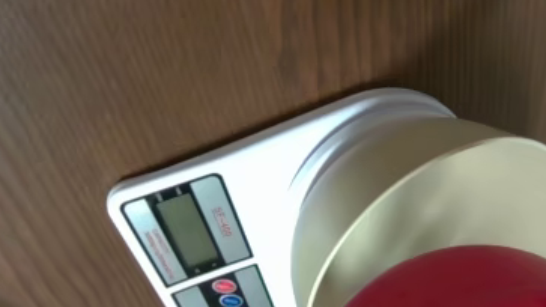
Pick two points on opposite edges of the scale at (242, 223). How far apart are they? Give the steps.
Actual size ~ 22.7 cm
Edge pixels: (154, 287), (539, 144)
Size in pixels = sqrt((539 - 154)**2 + (287 - 144)**2) = 411 px
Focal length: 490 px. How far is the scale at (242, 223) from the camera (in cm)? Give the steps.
Distance = focal length * actual size / size in pixels = 490 * 22.7 / 411 = 27.1 cm
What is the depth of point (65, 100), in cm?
22.9
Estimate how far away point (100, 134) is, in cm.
24.5
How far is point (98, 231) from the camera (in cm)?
27.2
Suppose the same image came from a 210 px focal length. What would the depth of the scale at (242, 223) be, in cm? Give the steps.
Distance = focal length * actual size / size in pixels = 210 * 22.7 / 411 = 11.6 cm
